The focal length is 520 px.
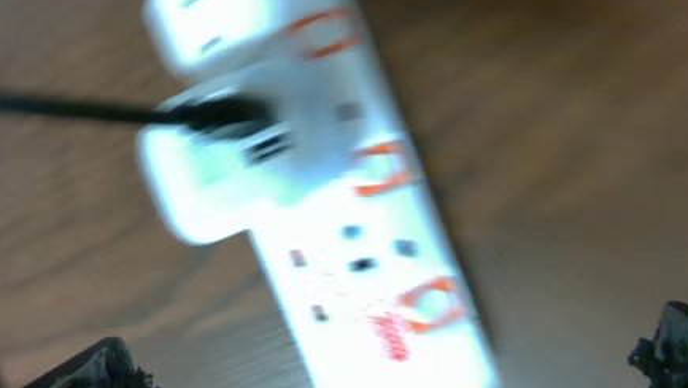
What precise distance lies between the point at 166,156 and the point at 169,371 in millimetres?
120

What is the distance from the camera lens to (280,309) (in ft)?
0.766

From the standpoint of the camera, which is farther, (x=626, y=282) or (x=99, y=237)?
(x=99, y=237)

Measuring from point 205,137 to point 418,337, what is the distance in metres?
0.106

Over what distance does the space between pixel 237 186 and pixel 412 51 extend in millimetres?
95

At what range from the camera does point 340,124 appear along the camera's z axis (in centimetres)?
18.1

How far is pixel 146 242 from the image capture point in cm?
24.4

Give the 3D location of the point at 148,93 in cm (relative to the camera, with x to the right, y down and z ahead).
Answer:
(-8.8, -4.6, 23.8)

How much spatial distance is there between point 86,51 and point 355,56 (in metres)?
0.131

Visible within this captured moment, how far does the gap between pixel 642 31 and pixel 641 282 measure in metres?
0.101

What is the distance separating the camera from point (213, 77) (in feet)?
0.652

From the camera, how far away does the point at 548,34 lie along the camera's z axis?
7.97 inches

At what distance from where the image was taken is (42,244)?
255 millimetres

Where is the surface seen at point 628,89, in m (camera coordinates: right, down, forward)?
(0.114, -0.042, 0.198)

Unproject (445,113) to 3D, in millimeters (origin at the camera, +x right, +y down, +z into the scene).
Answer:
(43, -34, 212)

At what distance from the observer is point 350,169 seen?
0.197 m

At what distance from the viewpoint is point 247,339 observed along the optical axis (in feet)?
0.780

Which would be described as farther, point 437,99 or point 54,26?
point 54,26

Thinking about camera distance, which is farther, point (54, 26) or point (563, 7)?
point (54, 26)

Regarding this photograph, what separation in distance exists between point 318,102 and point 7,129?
0.175m

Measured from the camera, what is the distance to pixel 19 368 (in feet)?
0.863
